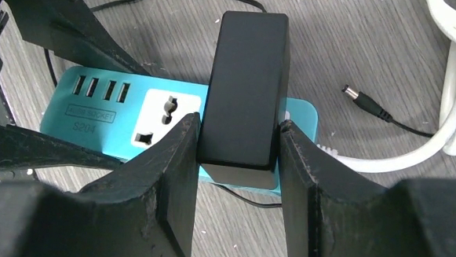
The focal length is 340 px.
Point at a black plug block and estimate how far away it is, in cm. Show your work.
Position in the image: (246, 97)
Edges: (235, 184), (253, 12)
Apparent span = sqrt((253 - 235)**2 + (184 - 12)**2) = 173 px
Physical span ~ 7.3 cm
Depth = focal length * physical span / apparent span = 340 * 7.3 / 173 = 14.3 cm
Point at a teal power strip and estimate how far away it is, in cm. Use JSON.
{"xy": [101, 108], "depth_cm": 19.4}
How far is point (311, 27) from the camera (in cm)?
21.4
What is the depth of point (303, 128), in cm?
16.8
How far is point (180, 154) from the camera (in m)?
0.102
